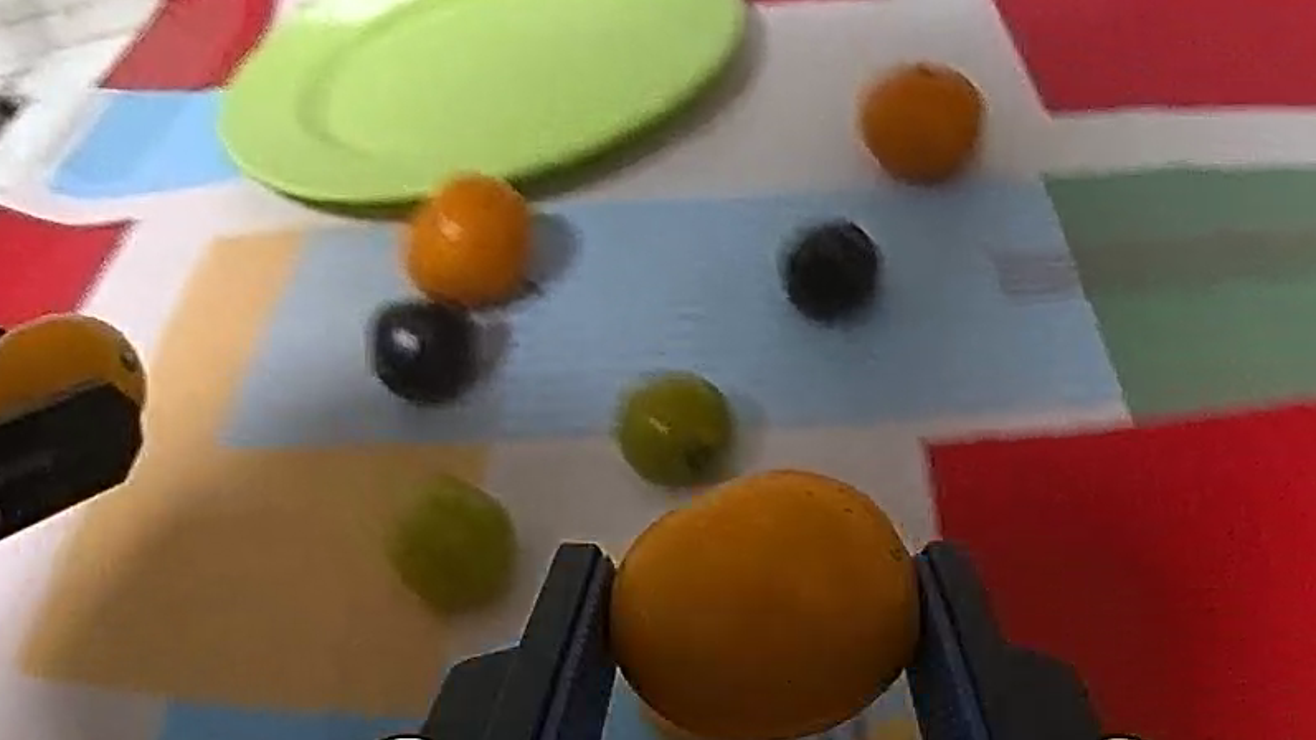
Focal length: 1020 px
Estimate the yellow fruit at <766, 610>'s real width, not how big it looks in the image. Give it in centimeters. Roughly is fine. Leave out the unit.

3

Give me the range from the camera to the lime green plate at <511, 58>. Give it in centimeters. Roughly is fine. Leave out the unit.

41

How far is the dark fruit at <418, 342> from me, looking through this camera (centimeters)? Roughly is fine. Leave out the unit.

26

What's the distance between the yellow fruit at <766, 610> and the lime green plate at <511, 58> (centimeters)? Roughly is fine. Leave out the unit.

35

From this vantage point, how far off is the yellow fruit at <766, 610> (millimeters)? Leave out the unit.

103

